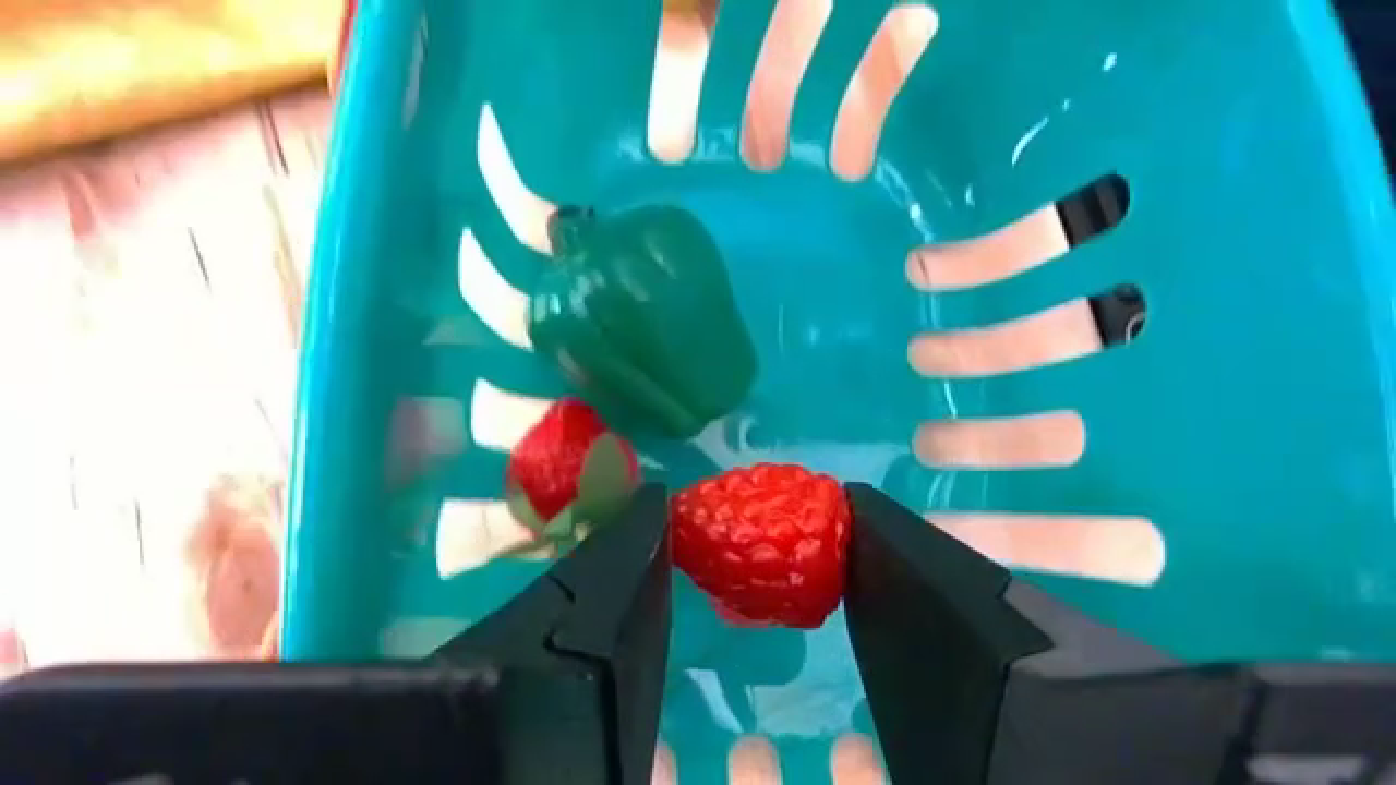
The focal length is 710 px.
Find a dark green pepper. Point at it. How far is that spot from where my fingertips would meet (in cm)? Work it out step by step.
Where the fingertips would meet: at (768, 522), depth ≈ 11.0 cm
Dark green pepper: at (644, 339), depth ≈ 16.2 cm
Forward = object depth - fingertip depth = 16.2 - 11.0 = 5.2 cm
Right of the fingertips ≈ -2.3 cm
Down from the fingertips ≈ -3.3 cm
Distance = √(forward² + right² + down²) = √(5.2² + (-2.3)² + (-3.3)²) = 6.6 cm
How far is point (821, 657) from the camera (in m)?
0.189
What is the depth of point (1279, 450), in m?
0.122
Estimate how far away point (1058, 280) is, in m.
0.171
